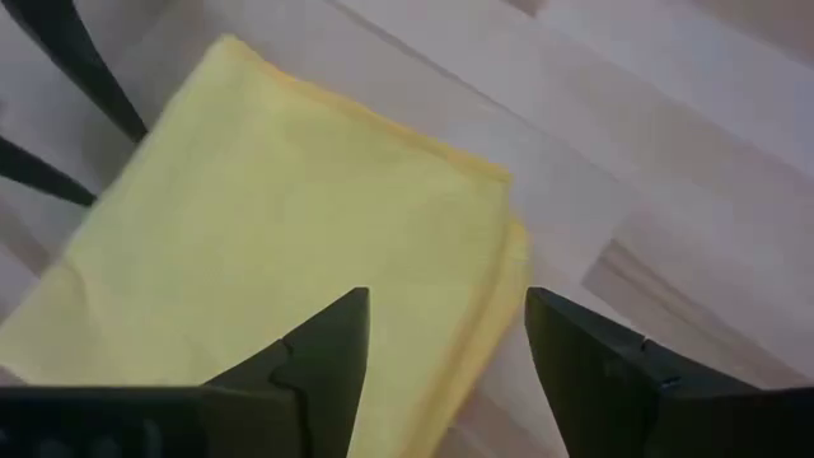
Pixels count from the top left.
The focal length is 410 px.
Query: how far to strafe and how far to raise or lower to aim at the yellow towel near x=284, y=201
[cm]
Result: left by 6.5; up by 0.4
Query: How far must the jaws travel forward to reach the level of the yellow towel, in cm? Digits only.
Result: 7.8
